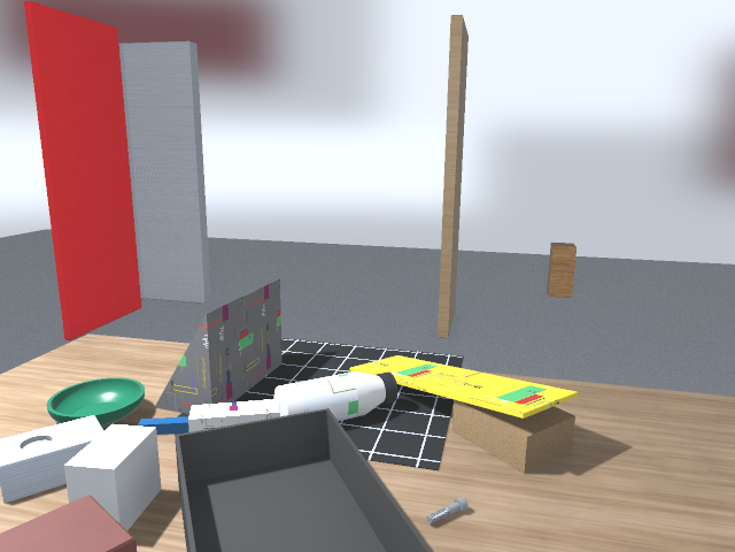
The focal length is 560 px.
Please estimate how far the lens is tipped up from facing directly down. About 77 deg
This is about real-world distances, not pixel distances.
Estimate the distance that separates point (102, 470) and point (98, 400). About 0.22 metres
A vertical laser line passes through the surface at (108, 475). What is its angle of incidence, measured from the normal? About 89 deg
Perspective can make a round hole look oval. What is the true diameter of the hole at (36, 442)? About 0.02 metres
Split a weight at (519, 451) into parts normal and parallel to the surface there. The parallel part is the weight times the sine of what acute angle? About 90 deg
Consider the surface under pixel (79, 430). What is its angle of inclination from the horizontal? About 0 deg
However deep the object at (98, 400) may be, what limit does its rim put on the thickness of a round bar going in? About 0.08 metres
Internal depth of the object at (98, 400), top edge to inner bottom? About 0.02 metres
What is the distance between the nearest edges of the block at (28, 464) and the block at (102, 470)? About 0.03 metres
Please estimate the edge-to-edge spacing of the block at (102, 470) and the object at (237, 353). About 0.11 metres
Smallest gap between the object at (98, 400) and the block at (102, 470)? About 0.08 metres
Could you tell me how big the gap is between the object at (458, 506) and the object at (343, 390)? About 0.14 metres
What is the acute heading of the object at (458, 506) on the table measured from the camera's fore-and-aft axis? About 56 deg
